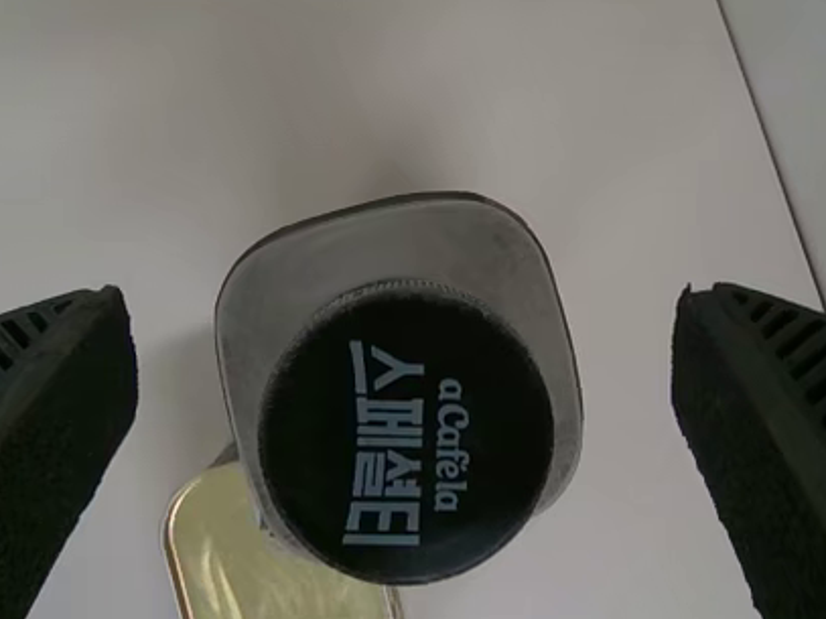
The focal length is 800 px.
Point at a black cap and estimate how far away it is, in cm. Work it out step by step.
Location: (404, 431)
Endpoints: (310, 552), (501, 323)
Size in pixels = √((501 - 310)² + (552 - 323)²) = 298 px
True size ≈ 3.8 cm
Distance = focal length × true size / size in pixels = 800 × 3.8 / 298 = 10.2 cm
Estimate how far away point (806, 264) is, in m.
0.279
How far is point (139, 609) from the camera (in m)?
0.261
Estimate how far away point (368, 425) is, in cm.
10.2
